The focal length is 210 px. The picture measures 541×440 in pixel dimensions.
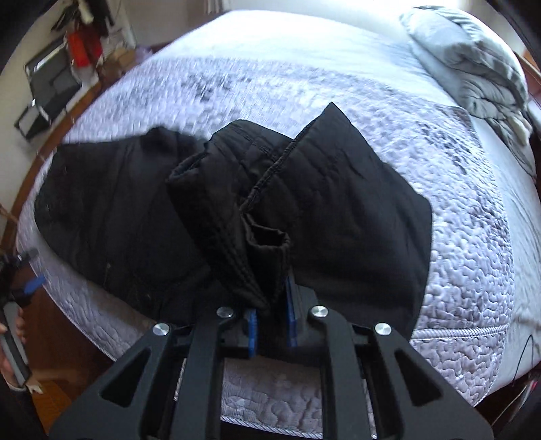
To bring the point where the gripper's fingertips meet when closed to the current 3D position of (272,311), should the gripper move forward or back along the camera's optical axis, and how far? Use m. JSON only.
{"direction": "back", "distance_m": 0.034}

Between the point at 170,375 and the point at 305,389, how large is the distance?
0.20 metres

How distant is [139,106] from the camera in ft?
1.24

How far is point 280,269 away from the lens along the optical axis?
9.9cm

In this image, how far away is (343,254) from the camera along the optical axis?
0.606 ft

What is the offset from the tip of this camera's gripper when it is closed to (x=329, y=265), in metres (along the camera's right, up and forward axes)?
(0.052, -0.003, 0.055)

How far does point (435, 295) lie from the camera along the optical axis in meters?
0.22

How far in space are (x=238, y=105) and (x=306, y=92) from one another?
0.538ft

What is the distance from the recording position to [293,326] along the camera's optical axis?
0.233ft

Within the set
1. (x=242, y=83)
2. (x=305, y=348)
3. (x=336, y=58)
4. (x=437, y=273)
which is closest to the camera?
(x=305, y=348)

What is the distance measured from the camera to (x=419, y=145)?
34.8 cm

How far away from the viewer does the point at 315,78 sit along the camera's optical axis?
0.45 m

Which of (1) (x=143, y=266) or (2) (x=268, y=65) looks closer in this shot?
(1) (x=143, y=266)

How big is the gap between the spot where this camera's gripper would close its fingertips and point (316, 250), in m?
0.07

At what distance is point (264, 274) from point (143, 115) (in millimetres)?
472

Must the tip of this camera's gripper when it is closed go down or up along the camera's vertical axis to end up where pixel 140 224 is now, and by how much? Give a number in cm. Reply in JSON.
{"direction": "up", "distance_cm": 3.5}

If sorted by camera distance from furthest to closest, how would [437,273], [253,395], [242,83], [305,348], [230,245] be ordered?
[242,83] > [437,273] > [253,395] > [230,245] > [305,348]

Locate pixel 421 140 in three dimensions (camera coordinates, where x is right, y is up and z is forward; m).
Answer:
(0.338, 0.188, 0.358)

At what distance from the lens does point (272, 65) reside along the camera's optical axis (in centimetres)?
47.7

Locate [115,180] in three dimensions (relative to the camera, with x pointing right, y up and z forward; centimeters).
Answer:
(-21.1, 5.7, 21.6)

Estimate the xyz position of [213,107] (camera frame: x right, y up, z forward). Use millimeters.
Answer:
(-122, 237, 369)

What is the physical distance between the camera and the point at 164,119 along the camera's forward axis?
1.143 ft

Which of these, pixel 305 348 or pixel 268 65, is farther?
pixel 268 65

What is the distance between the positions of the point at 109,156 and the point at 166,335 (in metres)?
0.30

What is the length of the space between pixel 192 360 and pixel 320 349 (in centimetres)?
4.3

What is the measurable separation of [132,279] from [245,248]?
7.01 inches

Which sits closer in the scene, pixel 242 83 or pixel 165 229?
pixel 165 229
